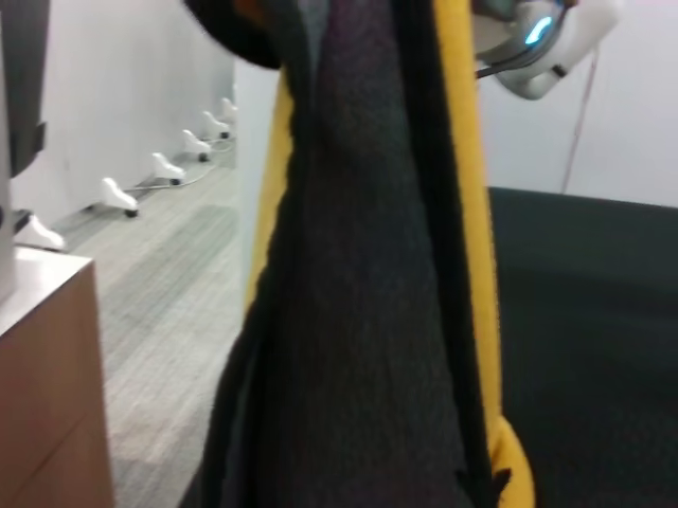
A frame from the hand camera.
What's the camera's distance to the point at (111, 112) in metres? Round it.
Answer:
The camera is separated from the point at (111, 112) by 2.6 m.
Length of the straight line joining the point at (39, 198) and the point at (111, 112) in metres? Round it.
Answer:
The point at (111, 112) lies at a distance from the point at (39, 198) of about 0.5 m.
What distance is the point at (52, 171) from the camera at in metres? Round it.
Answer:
In camera coordinates, the point at (52, 171) has a depth of 2.3 m.
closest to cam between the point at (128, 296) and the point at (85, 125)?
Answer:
Comparing the point at (128, 296) with the point at (85, 125), the nearer to the camera is the point at (128, 296).
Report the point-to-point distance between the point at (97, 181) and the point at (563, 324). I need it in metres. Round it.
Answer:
The point at (97, 181) and the point at (563, 324) are 2.4 m apart.
